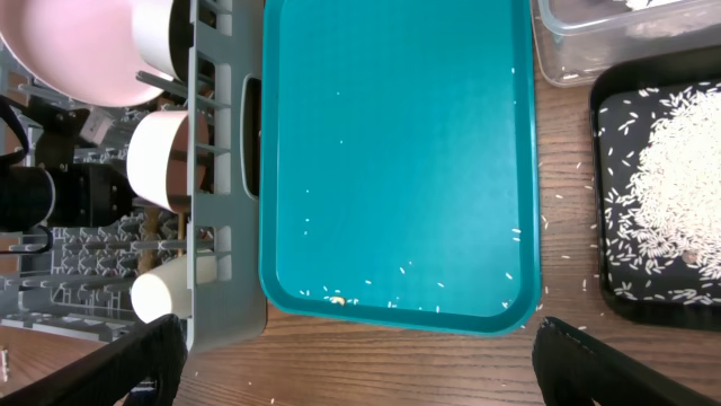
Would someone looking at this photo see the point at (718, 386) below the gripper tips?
Yes.
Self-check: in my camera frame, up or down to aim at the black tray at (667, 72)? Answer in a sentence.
In the camera picture, the jaws need to travel toward the black tray at (667, 72) by going up.
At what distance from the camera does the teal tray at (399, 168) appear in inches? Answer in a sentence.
Relative to the camera, the teal tray at (399, 168) sits at a depth of 14.9 inches.
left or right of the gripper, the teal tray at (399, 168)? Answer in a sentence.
To line up with the teal tray at (399, 168), the gripper must shift right.
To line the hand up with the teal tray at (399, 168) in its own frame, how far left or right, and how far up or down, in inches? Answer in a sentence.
It's 1.6 inches right and 2.2 inches down in the gripper's frame.
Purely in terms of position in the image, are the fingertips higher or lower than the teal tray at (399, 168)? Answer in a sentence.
In the image, the fingertips appear lower than the teal tray at (399, 168).
